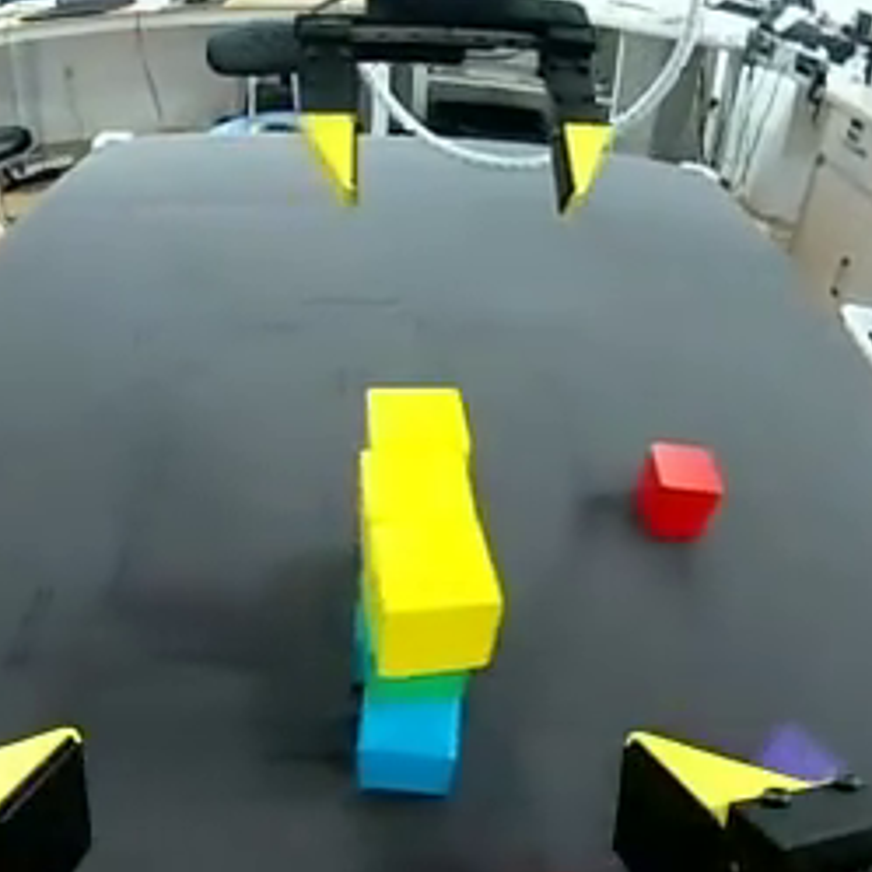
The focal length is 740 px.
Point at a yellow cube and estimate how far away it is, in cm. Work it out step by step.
Location: (428, 565)
Edge pixels: (421, 515), (443, 671)
Size in pixels = √((443 − 421)² + (671 − 515)²) = 158 px
Actual size ≈ 4.3 cm
Depth = focal length × actual size / size in pixels = 740 × 4.3 / 158 = 20.1 cm
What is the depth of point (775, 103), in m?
1.923
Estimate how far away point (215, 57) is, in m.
1.518
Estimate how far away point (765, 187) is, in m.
2.129
